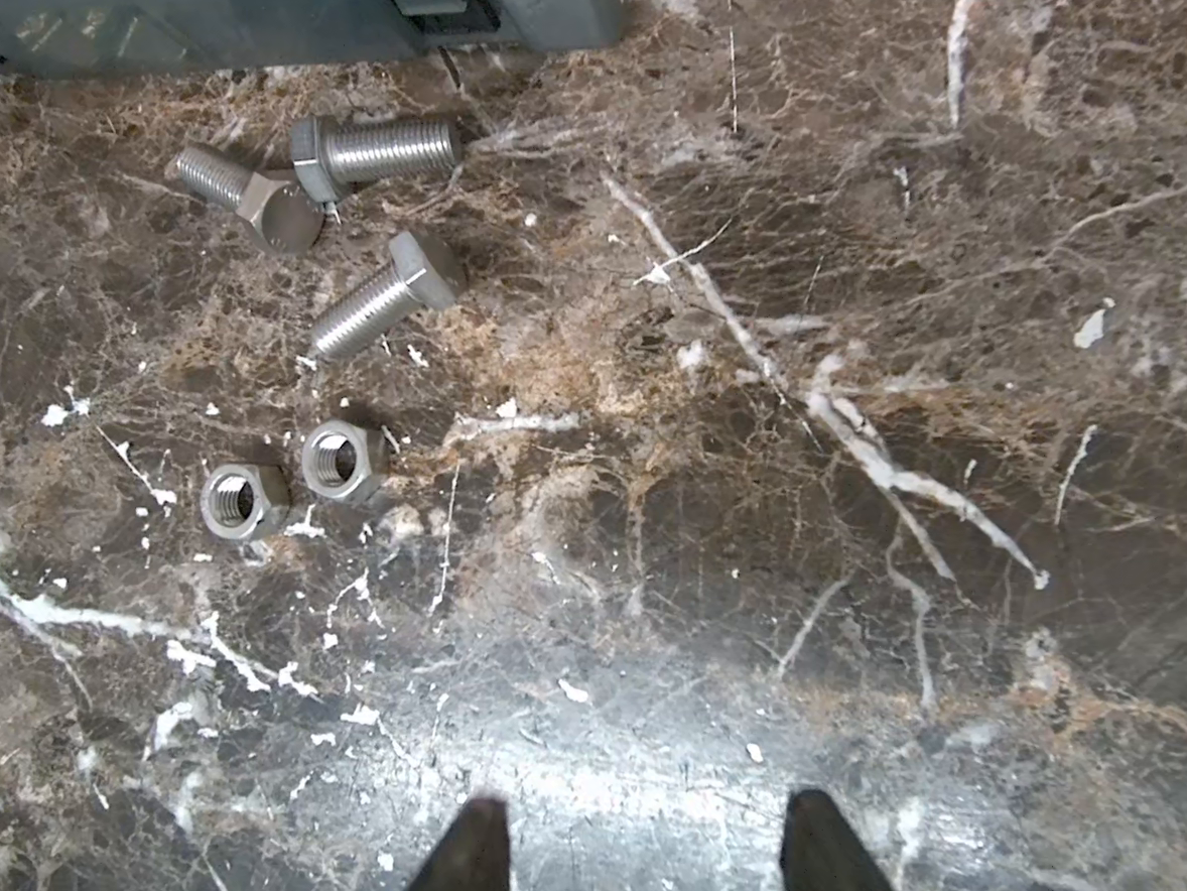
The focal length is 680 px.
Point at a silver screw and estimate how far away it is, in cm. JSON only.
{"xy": [423, 279], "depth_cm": 20.5}
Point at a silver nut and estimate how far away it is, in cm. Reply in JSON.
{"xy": [242, 502], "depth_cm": 23.6}
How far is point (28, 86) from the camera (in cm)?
26.4
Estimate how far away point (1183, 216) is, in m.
0.189
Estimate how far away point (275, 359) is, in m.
0.238
